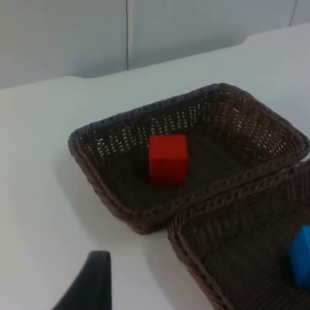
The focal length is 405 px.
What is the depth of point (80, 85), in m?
0.777
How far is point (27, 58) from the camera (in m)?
0.750
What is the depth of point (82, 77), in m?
0.795
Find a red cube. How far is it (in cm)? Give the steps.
Position in the image: (168, 157)
Opposite edges: (168, 134), (168, 184)
Span in pixels = 184 − 134 = 50 px
True span ≈ 6.8 cm
Distance from the camera = focal length × true span / span in pixels = 405 × 6.8 / 50 = 55.1 cm
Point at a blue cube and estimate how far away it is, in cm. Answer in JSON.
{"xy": [309, 257], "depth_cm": 42.1}
